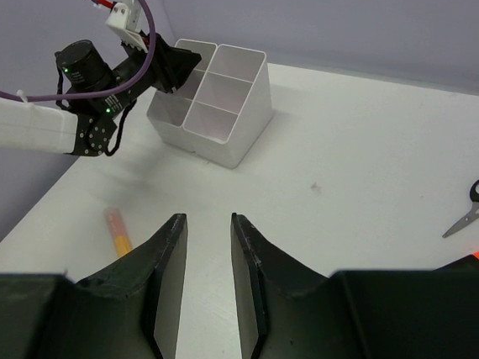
**Question:** Suppose the black-handled scissors at pixel <471, 216> stays put and the orange marker at pixel <118, 229> is blown toward it. Would the orange marker at pixel <118, 229> drift to the right in the photo?
**Answer:** yes

**Question:** Quick one, camera's view: which side of the black-handled scissors at pixel <471, 216> is farther from the gripper, left or right?
**Answer:** right

**Question:** If the goal is to get the orange marker at pixel <118, 229> nearer the photo's vertical midline, should I tap its right or left side?
**Answer:** left

